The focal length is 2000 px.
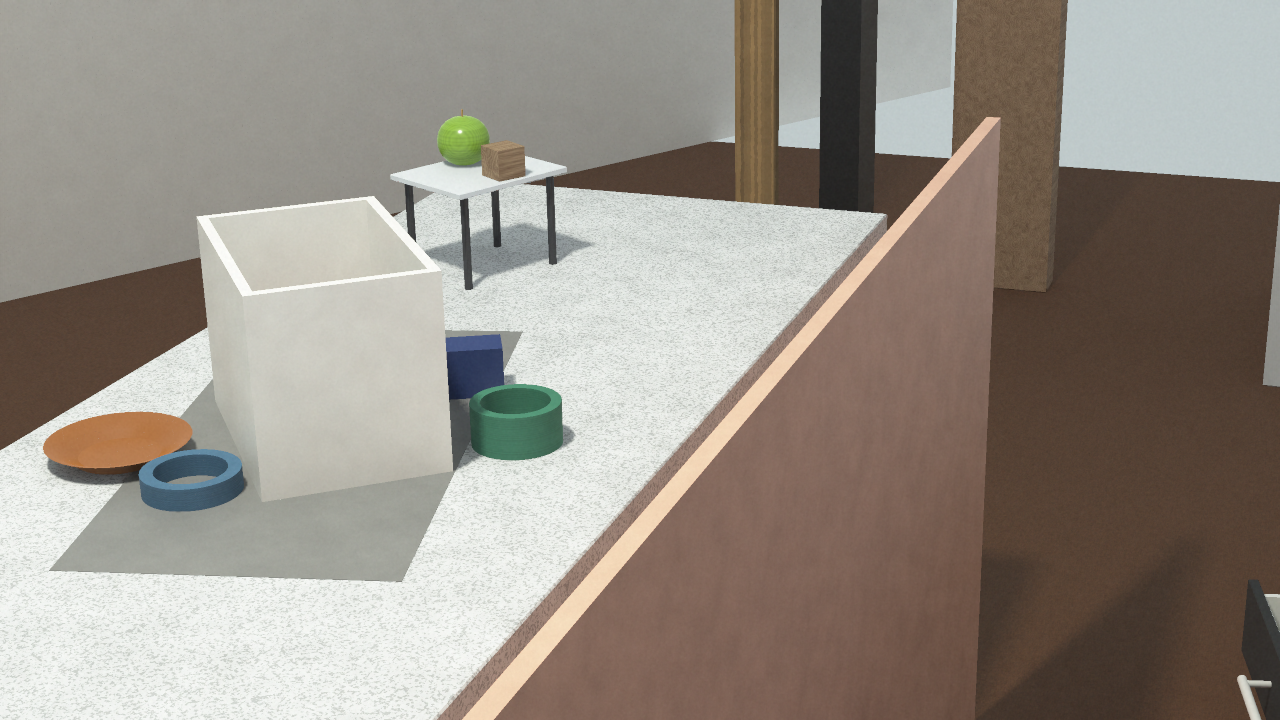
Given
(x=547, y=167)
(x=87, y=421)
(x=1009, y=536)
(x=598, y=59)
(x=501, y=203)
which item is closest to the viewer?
(x=87, y=421)

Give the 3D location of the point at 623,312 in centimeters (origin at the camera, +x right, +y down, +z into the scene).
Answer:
(-2.1, -6.1, 255.2)

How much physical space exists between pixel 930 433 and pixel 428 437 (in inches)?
31.70

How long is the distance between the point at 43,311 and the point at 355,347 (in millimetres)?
3501

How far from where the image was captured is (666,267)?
2.723m

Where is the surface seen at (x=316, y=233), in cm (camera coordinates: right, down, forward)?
(-36.5, -14.3, 225.6)

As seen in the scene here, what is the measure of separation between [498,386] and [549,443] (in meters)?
0.103

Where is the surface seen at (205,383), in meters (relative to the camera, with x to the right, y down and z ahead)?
(-0.510, 0.028, 2.346)

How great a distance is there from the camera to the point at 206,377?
7.758ft

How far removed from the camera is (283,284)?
7.420 feet

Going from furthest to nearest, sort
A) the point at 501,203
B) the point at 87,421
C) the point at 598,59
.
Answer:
1. the point at 598,59
2. the point at 501,203
3. the point at 87,421

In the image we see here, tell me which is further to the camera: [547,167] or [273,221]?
[547,167]

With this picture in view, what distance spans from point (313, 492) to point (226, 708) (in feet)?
1.396

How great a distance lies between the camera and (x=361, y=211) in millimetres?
2266

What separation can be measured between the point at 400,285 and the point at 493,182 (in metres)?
0.656

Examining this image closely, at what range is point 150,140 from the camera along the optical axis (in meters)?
5.491

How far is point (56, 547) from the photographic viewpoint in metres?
1.938

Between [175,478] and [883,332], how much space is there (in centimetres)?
80.4

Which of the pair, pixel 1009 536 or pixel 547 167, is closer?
pixel 547 167

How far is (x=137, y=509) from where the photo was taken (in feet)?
6.613

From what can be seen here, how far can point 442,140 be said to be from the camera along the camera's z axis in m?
2.692

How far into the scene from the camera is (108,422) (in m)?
2.194

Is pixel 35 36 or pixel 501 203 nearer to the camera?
pixel 501 203
